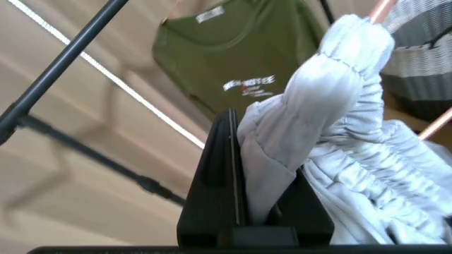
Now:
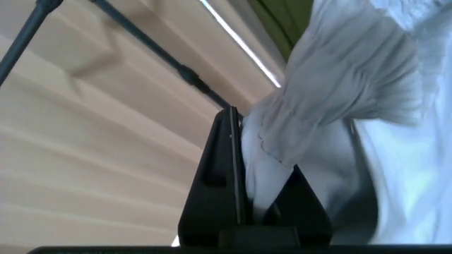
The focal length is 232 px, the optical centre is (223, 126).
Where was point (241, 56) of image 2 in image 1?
[196, 152]
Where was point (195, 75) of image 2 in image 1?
[155, 183]
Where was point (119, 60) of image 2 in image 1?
[68, 177]
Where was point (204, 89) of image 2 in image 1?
[166, 194]
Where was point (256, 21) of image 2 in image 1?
[205, 120]
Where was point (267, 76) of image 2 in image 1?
hidden
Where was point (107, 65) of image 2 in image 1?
[54, 186]
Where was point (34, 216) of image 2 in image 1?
out of view
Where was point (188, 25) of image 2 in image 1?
[141, 133]
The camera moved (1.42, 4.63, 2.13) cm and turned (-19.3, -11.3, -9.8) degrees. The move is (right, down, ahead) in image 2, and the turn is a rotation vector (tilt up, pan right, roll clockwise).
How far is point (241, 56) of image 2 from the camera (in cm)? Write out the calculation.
Same point in image 1: (196, 152)
Lens distortion: small
Corrected for the turn = (196, 152) rotated by (19.3, 11.3, 9.8) degrees = (245, 72)
Disparity in y = 72 - 56 = 16 px
Pixels from centre = 72 - 126 = -54 px
Depth = (focal length * move down - pixels from centre * move ahead) / disparity = (232 * 4.63 - (-54) * 2.13) / 16 = (1074.16 - (-115.02)) / 16 = 1189.18 / 16 = 74.3 cm
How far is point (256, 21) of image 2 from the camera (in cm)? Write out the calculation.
Same point in image 1: (205, 120)
Lens distortion: small
Corrected for the turn = (205, 120) rotated by (19.3, 11.3, 9.8) degrees = (260, 39)
Disparity in y = 39 - 21 = 18 px
Pixels from centre = 39 - 126 = -87 px
Depth = (focal length * move down - pixels from centre * move ahead) / disparity = (232 * 4.63 - (-87) * 2.13) / 18 = (1074.16 - (-185.31)) / 18 = 1259.47 / 18 = 70.0 cm
